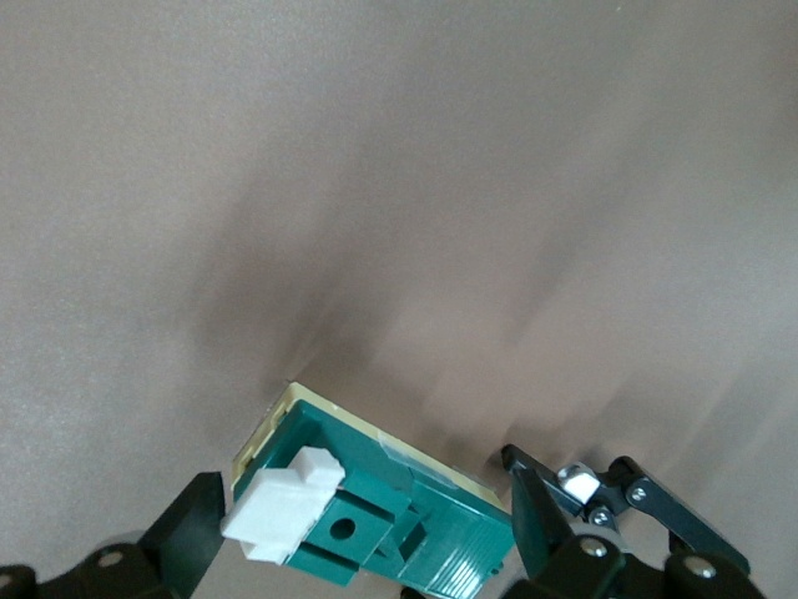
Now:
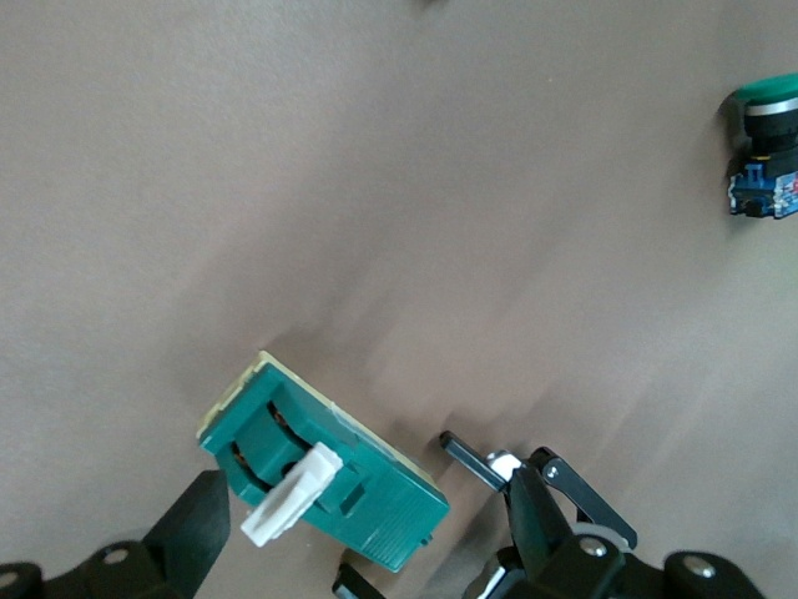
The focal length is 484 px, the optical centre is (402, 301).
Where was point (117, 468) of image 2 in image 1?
[153, 520]
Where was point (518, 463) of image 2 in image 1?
[595, 484]
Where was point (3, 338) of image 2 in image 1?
[6, 401]
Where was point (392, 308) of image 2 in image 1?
[437, 316]
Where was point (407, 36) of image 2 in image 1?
out of view
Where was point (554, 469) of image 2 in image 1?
[640, 491]
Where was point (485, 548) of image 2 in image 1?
hidden
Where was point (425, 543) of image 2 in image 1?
[496, 572]
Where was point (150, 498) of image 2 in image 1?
hidden
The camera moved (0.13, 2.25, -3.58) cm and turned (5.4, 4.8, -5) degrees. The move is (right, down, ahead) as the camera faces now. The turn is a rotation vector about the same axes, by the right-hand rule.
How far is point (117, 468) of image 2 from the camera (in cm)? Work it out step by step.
Match in image 1: (153, 520)
Lens distortion: small
With the camera's turn undone = (153, 520) rotated by (-5.4, -4.8, 5) degrees = (63, 564)
Shift in y = 564 − 468 = 96 px
Pixels from centre = 564 − 301 = 263 px
Depth = (focal length × move down − pixels from centre × move ahead) / shift = (484 × 2.25 − 263 × (-3.58)) / 96 = (1089 − (-941.54)) / 96 = 2030.54 / 96 = 21.2 cm
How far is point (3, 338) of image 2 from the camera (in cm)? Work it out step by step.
Match in image 1: (6, 401)
Lens distortion: small
With the camera's turn undone = (6, 401) rotated by (-5.4, -4.8, 5) degrees = (-87, 419)
Shift in x = -87 − 3 = -90 px
Pixels from centre = -87 − 402 = -489 px
Depth = (focal length × move right − pixels from centre × move ahead) / shift = (484 × 0.13 − (-489) × (-3.58)) / (-90) = (62.92 − 1750.62) / (-90) = -1687.7 / (-90) = 18.8 cm
